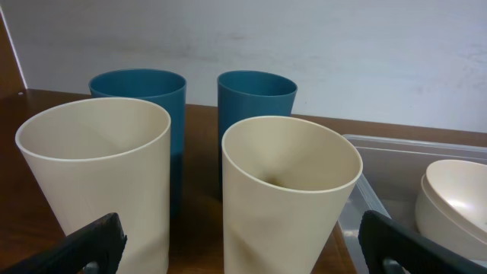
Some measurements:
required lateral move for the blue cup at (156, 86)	left
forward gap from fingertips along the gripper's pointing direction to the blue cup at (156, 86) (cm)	21.2
